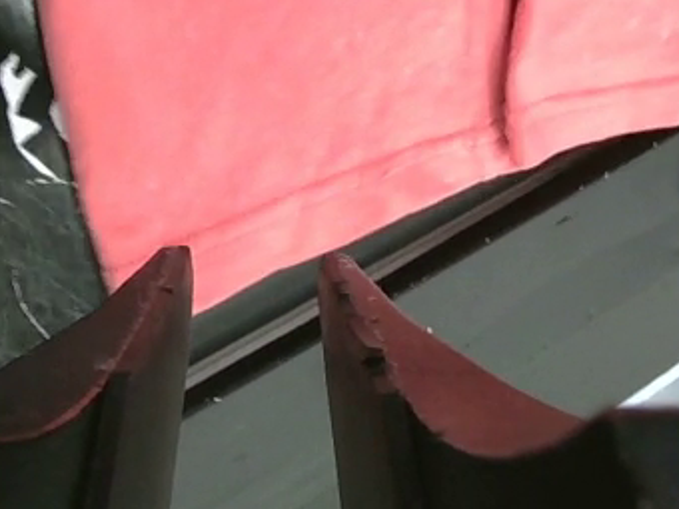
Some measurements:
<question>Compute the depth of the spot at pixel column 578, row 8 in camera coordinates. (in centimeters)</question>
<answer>26.5 cm.</answer>
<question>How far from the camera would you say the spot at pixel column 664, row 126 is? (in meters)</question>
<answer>0.314 m.</answer>
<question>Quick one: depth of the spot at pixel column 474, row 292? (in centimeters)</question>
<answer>29.8 cm.</answer>
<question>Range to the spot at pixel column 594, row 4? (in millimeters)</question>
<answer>269 mm.</answer>
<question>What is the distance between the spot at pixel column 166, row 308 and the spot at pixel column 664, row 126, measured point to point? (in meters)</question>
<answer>0.260 m.</answer>
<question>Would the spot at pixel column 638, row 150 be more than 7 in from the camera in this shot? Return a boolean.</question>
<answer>True</answer>
